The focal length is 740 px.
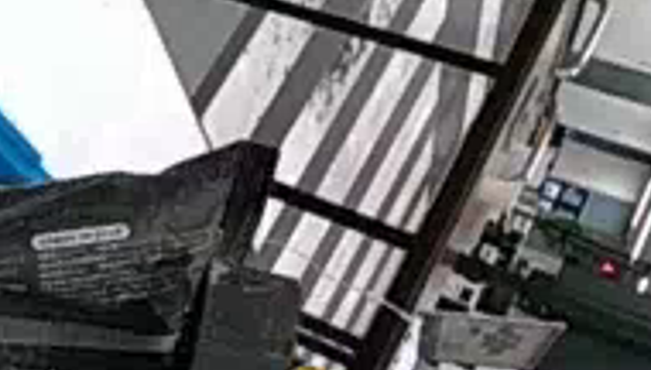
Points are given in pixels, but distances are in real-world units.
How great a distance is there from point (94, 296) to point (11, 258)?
27 mm

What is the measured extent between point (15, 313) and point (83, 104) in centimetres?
41.6

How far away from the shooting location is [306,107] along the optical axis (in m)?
3.301

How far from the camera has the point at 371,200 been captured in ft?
16.674

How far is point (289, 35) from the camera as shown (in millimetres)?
2865

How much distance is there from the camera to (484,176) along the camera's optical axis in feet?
4.999

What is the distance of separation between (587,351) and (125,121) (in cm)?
147.3

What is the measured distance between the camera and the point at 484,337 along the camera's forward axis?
141.9 centimetres

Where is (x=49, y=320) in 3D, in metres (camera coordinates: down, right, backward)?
(0.034, -0.070, -0.179)

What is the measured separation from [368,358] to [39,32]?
93.1 centimetres

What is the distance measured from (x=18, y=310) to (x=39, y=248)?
0.065ft

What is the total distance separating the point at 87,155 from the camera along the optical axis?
58.8 centimetres

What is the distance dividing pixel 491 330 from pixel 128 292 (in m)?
1.276

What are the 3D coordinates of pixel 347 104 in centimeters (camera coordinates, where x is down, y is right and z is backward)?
(-39.8, 9.5, -384.5)

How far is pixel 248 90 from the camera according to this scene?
2.682 metres

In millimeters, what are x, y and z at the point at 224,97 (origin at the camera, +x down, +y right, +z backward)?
(-294, -348, -2526)

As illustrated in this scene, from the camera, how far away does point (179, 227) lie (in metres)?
0.193

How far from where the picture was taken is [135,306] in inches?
7.56
